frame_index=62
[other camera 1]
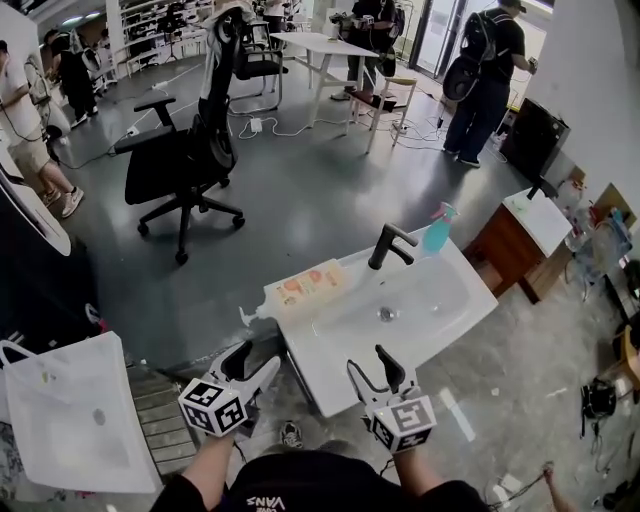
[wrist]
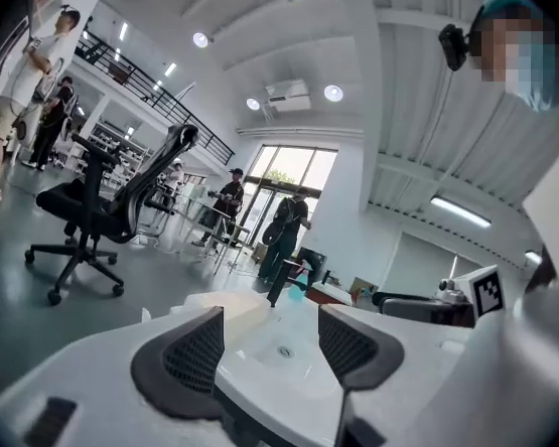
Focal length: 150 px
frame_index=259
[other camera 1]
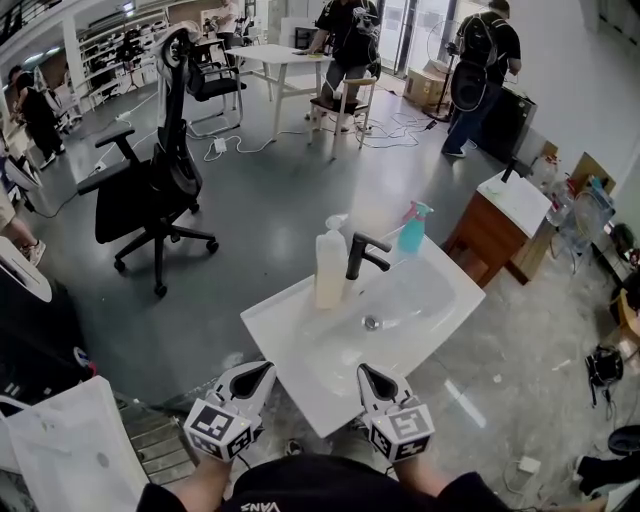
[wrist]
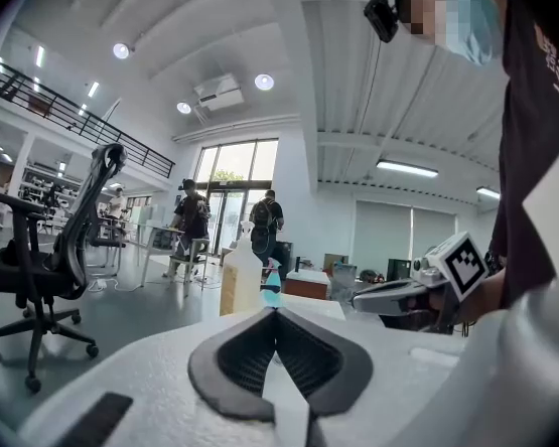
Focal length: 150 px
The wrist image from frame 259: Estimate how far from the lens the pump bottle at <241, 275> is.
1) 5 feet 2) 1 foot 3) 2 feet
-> 2
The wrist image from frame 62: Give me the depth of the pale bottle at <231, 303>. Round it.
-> 1 foot
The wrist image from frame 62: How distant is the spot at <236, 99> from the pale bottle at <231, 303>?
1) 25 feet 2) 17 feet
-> 1
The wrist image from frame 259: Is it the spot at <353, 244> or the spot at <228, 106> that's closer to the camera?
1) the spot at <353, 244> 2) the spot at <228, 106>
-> 1
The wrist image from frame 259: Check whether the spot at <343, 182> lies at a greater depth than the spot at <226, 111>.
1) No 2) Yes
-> 1
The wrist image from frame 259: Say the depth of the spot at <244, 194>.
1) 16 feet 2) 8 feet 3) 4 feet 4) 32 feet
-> 1
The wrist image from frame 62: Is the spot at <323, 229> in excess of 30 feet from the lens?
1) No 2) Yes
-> 1
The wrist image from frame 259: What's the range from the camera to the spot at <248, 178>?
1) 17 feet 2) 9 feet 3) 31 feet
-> 1
